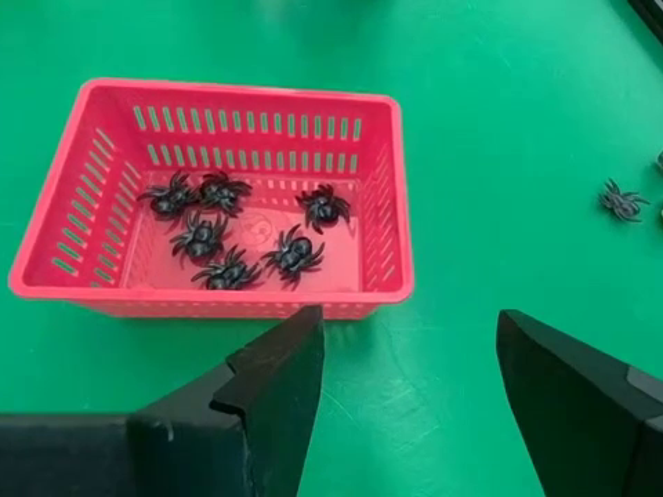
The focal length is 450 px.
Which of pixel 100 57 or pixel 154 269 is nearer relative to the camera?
pixel 154 269

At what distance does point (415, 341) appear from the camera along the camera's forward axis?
22.6cm

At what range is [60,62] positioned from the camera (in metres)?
0.312

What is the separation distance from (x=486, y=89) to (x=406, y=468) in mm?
263

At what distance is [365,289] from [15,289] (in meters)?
0.145

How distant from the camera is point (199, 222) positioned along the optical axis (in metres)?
0.250

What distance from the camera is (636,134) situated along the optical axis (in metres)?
0.306

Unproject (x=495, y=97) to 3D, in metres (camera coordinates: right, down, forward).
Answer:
(0.120, -0.111, 0.317)

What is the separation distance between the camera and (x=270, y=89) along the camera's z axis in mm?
225

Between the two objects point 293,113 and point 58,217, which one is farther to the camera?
point 293,113

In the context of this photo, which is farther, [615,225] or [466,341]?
[615,225]

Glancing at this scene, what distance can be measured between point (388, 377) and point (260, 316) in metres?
0.069

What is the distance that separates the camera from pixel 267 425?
67mm

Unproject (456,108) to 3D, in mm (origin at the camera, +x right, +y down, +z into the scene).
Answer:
(89, -99, 310)

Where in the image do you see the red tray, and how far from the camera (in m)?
[392, 207], 0.205 m

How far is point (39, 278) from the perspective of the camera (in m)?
0.183

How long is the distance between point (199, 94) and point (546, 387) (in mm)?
207

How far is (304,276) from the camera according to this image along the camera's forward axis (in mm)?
239
